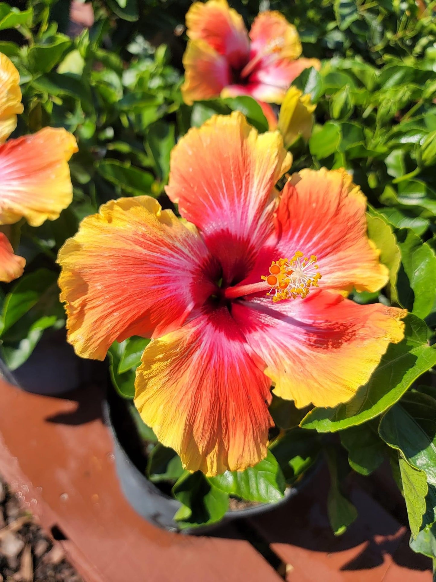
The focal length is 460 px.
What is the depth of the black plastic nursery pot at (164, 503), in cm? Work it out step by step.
Edges: (103, 402), (306, 483)
Actual size ~ 17.9 cm
Size in the image = sqrt((306 - 103)**2 + (483 - 402)**2) = 219 px
Depth = focal length * actual size / size in the image = 460 * 17.9 / 219 = 37.6 cm
